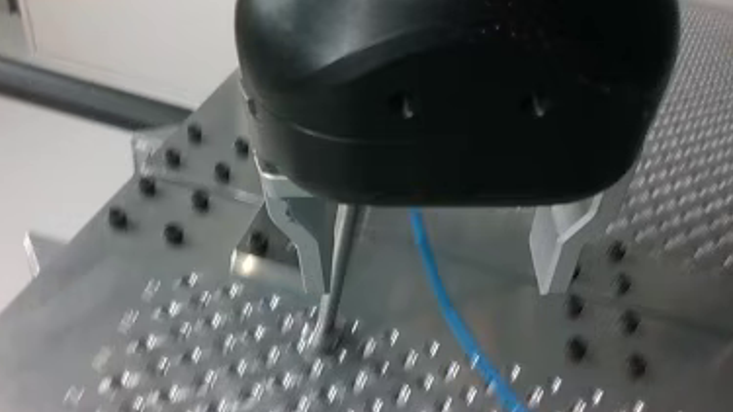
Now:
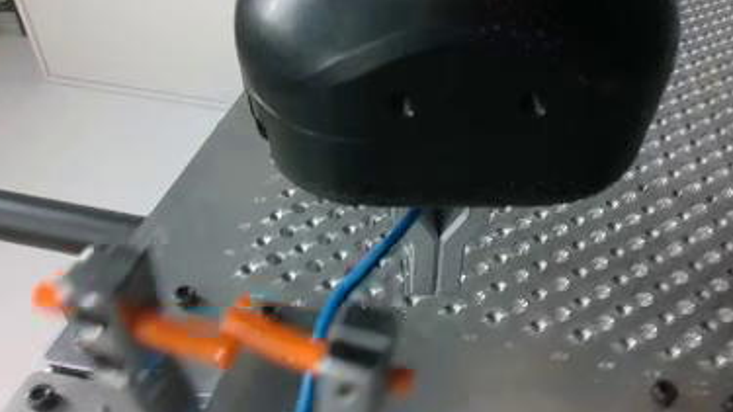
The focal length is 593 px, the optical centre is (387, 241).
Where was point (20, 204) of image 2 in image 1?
[93, 91]
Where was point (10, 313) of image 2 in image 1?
out of view
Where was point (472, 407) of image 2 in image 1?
[438, 230]
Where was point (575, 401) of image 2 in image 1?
[507, 236]
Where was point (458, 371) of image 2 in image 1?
[429, 213]
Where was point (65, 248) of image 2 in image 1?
[126, 129]
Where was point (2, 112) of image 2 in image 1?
out of view
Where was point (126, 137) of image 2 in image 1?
hidden
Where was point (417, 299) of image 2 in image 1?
hidden
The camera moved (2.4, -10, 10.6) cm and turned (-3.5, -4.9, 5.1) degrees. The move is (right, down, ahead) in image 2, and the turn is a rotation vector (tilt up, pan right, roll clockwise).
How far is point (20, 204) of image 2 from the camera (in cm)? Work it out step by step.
In image 1: (93, 91)
Lens distortion: small
Without the rotation = (93, 91) rotated by (3.5, 4.9, -5.1) degrees = (136, 83)
Parallax in y = 83 - 204 = -121 px
Pixels from centre = 83 - 241 = -158 px
Depth = (focal length × move down - pixels from centre × move ahead) / parallax = (593 × (-10) - (-158) × 10.6) / (-121) = (-5930 - (-1674.8)) / (-121) = -4255.2 / (-121) = 35.2 cm
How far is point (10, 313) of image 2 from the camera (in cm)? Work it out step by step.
In image 1: out of view, so can't triangulate
Estimated depth ≈ 114.7 cm
